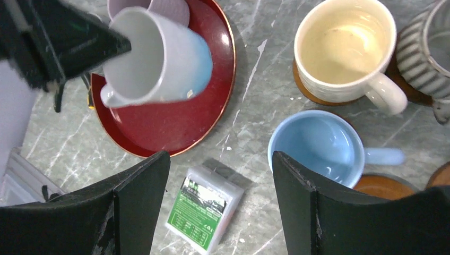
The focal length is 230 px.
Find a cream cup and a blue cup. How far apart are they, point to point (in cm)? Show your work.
Cream cup: at (342, 45), depth ≈ 28.8 cm
Blue cup: at (316, 143), depth ≈ 30.6 cm
Gap in the image plane ≈ 12.8 cm
Depth gap = 30.6 − 28.8 = 1.8 cm
Distance = √(gap in the image plane² + depth gap²) = √(12.8² + 1.8²) = 12.9 cm
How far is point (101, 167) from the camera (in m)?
0.47
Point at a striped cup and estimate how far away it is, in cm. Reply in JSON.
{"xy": [424, 48], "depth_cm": 20.5}
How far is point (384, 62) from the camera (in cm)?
20.6
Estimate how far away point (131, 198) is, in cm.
9.3
